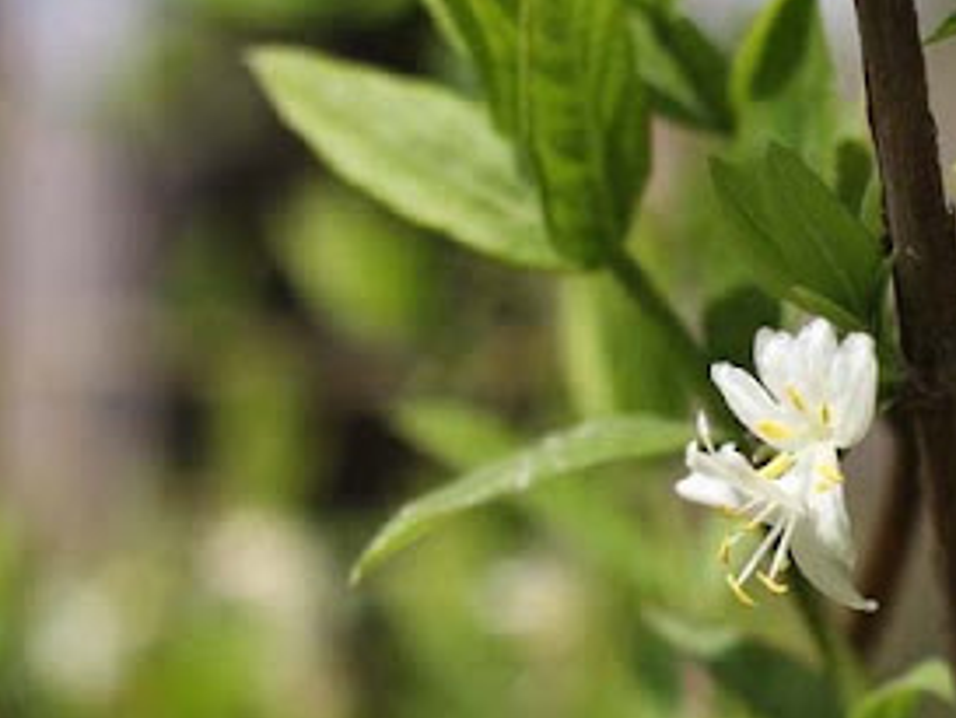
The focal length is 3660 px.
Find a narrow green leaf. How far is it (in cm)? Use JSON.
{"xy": [527, 474], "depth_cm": 27.7}
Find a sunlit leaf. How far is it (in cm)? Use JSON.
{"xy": [411, 152], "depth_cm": 31.5}
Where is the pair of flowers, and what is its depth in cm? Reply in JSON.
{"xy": [796, 464], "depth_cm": 27.9}
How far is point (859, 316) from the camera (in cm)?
27.2
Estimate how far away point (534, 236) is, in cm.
30.9
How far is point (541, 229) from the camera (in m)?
0.309
